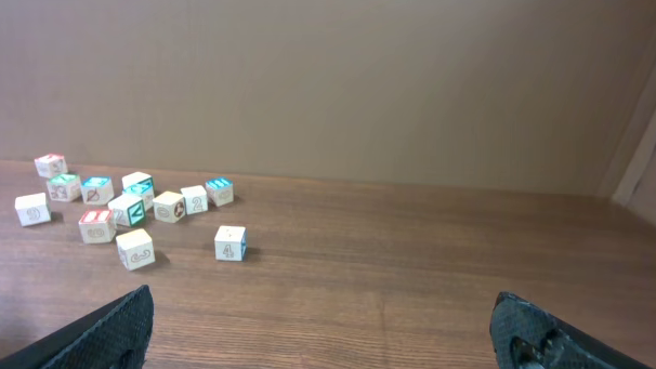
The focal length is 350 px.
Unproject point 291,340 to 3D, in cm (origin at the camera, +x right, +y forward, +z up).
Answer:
(-3.3, 31.6, -14.0)

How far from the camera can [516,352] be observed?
84 millimetres

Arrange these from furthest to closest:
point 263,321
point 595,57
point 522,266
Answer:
point 595,57
point 522,266
point 263,321

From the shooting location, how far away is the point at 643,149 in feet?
2.004

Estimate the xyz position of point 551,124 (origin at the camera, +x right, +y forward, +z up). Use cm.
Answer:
(38.4, 60.4, 10.2)

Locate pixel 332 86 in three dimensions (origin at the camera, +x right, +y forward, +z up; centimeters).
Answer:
(0.8, 57.3, 16.1)

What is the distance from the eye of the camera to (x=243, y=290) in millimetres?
368

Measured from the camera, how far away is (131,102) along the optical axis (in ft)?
1.913

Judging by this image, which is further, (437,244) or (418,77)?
(418,77)

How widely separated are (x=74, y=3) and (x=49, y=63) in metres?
0.109

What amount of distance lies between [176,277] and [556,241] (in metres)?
0.505

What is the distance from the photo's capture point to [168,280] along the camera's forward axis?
14.60 inches

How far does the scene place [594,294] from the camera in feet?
1.329

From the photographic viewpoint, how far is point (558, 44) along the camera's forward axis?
0.548 metres

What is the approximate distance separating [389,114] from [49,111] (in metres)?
0.583

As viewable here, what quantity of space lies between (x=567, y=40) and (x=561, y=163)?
0.697 ft

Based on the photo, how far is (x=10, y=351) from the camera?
283mm

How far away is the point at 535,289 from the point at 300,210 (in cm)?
31.7

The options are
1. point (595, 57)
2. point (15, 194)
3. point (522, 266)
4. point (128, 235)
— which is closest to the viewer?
point (128, 235)

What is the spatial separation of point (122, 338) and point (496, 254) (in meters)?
0.469

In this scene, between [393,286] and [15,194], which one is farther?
[15,194]

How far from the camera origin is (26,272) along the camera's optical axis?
0.366 m
